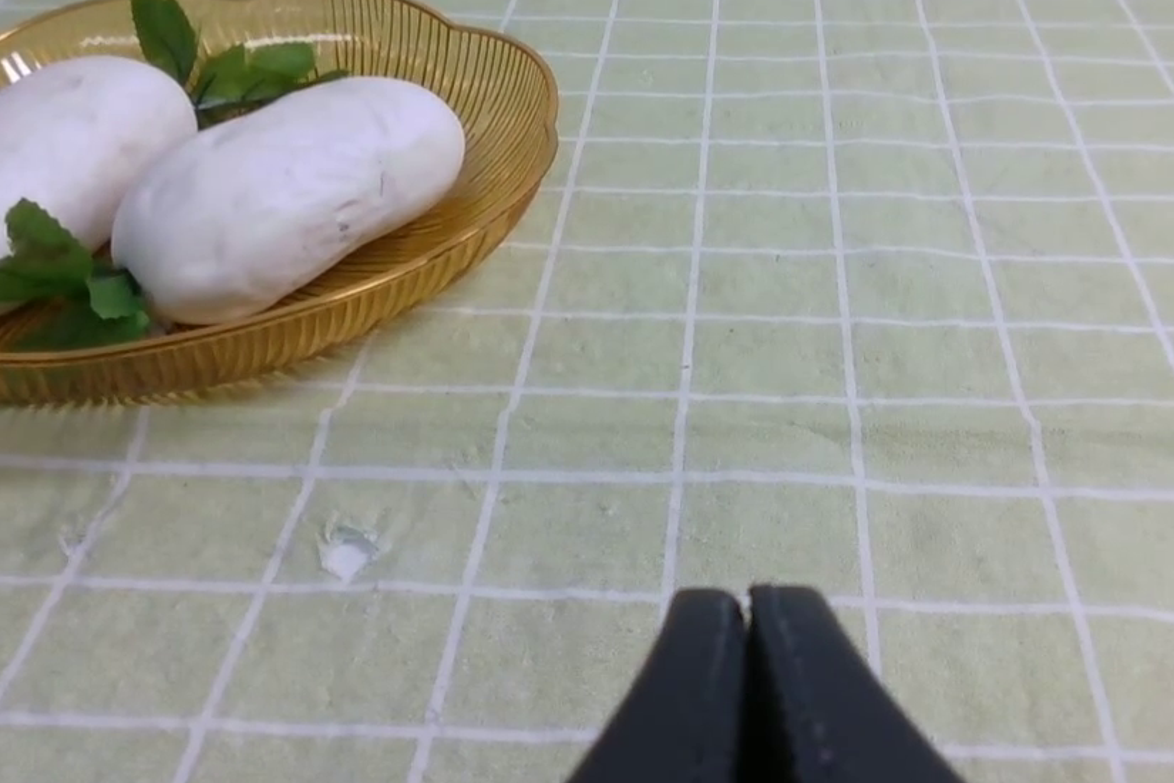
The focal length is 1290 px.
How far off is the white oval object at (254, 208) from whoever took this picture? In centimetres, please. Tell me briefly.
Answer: Along the camera's viewing axis, the white oval object at (254, 208) is 36.9 centimeters out.
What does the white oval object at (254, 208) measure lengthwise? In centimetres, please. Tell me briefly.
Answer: The maximum extent of the white oval object at (254, 208) is roughly 11.4 centimeters.
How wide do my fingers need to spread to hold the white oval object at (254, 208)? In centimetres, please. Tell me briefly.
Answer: The white oval object at (254, 208) has a width of 5.1 centimeters.
